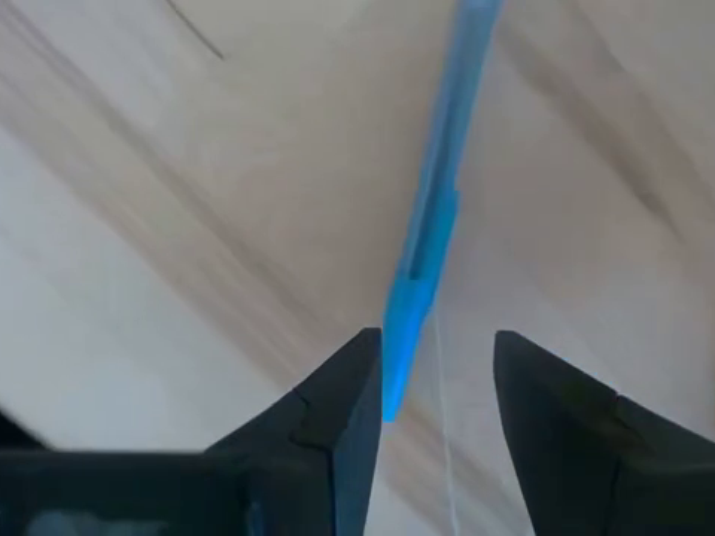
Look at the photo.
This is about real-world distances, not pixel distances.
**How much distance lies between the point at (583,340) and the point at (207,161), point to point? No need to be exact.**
About 110 mm

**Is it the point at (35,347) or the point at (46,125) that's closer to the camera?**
The point at (46,125)

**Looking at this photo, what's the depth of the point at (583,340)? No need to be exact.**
About 129 mm

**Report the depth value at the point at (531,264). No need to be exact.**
About 124 mm

